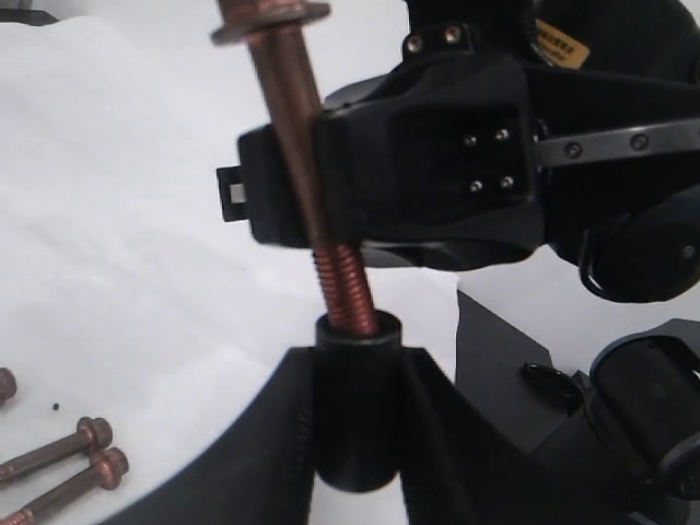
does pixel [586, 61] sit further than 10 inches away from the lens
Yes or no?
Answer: No
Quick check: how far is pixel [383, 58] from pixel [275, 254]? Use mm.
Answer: 285
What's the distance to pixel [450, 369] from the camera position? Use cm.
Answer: 50.8
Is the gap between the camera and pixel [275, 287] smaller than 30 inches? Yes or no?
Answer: Yes
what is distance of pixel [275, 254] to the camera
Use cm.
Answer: 49.6
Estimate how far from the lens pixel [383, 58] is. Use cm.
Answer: 63.4
